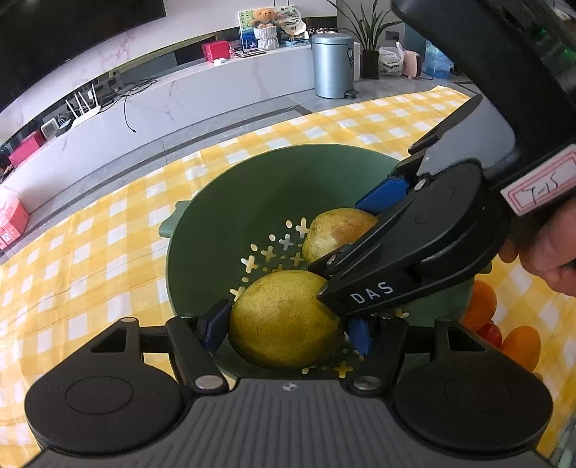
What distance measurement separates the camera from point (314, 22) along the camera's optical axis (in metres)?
1.42

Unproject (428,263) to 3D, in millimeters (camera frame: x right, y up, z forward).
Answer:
(44, -7, 76)

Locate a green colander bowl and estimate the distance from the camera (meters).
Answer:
(252, 187), 0.223 meters

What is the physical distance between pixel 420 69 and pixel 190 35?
173.9 centimetres

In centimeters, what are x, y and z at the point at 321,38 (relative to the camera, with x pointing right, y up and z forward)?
(18.1, 113.8, 118.8)

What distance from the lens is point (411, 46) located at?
5.965 ft

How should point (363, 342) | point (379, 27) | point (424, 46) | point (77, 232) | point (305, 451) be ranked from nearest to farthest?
1. point (305, 451)
2. point (363, 342)
3. point (77, 232)
4. point (379, 27)
5. point (424, 46)

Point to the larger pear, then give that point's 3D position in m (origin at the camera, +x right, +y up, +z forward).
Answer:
(281, 317), at (-0.004, -0.036, 0.122)

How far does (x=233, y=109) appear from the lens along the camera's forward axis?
1431 mm

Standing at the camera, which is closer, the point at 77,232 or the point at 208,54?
the point at 77,232

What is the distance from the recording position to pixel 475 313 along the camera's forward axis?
15.8 centimetres

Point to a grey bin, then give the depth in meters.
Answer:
(333, 67), 1.278 meters

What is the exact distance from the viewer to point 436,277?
0.257 ft

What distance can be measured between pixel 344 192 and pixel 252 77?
4.756ft

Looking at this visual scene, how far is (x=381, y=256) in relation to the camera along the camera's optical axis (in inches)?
3.66

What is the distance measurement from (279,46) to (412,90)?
959mm

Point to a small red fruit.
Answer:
(491, 335)

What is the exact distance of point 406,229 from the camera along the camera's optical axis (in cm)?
9.0

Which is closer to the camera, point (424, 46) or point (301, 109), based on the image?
point (301, 109)

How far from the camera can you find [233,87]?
133.7 centimetres

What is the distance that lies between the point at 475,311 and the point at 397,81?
6.811ft
